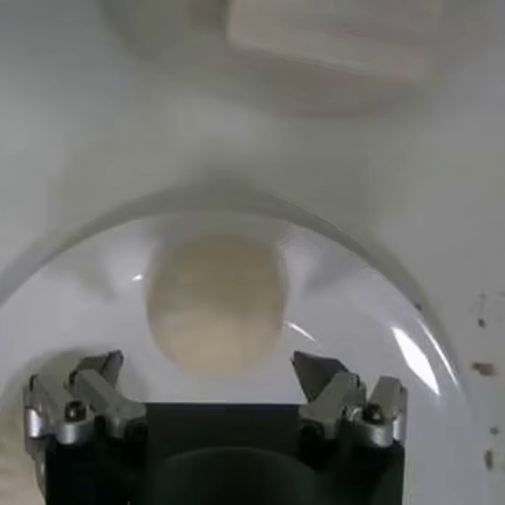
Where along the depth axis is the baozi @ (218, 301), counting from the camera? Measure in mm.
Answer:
about 251 millimeters
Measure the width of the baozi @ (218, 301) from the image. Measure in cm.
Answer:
about 8.1 centimeters
